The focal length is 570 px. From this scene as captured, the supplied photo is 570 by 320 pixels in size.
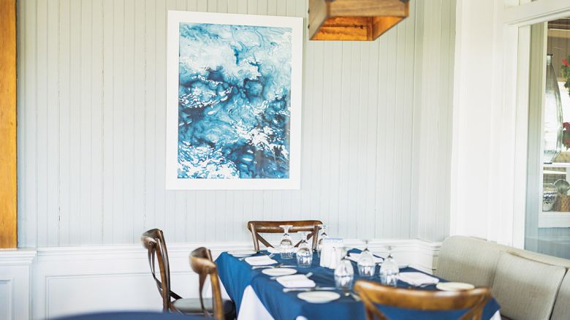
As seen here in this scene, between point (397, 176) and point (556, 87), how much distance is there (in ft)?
4.30

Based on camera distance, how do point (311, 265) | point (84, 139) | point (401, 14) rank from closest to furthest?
1. point (401, 14)
2. point (311, 265)
3. point (84, 139)

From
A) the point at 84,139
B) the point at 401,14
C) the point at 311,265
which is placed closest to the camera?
the point at 401,14

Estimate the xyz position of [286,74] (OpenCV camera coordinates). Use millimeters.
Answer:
(13, -625, 4168)

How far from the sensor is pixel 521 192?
386 cm

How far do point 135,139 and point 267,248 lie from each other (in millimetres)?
1201

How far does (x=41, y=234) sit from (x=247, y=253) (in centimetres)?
144

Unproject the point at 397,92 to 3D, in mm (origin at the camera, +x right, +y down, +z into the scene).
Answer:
(875, -527, 4426)

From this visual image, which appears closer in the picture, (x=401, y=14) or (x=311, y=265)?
(x=401, y=14)

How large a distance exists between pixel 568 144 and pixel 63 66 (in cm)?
336

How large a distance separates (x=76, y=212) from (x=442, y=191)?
263 cm

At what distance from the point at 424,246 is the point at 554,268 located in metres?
1.39

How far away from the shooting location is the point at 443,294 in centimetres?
203

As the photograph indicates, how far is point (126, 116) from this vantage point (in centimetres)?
395

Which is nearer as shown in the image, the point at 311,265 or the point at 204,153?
the point at 311,265

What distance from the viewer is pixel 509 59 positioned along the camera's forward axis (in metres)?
3.89

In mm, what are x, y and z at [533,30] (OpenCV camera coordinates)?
(1667, -872, 3814)

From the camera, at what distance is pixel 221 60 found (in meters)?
4.05

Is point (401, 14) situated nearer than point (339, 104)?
Yes

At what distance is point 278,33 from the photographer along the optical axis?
4.15 meters

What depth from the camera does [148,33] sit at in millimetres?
3967

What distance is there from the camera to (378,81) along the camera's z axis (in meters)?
4.39

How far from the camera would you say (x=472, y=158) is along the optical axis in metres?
4.04
